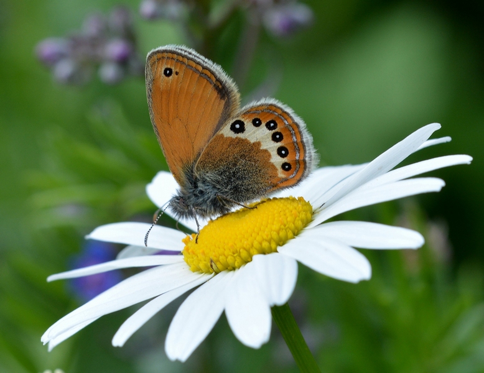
i need the depth for the daisy flower at pixel [241, 247]
In inches, please. Answer: Approximately 4.0 inches.
Tell me: the butterfly at pixel [221, 135] or the blurred purple flower at pixel [94, 50], which is nearer the camera? Answer: The butterfly.
how wide would u say the butterfly at pixel [221, 135] is
In inches, please. Answer: Approximately 0.8 inches.
Is it the daisy flower at pixel [241, 247] or the white petal at pixel [125, 295] that's larger? Answer: The daisy flower.
How far is the blurred purple flower at pixel [94, 50] to the daisy flower at pixel [241, 247] in inches? Answer: Approximately 2.4 inches.
Before I go further, how long is the flower disc floret at pixel [246, 234] in inches? Answer: Approximately 0.7 inches.
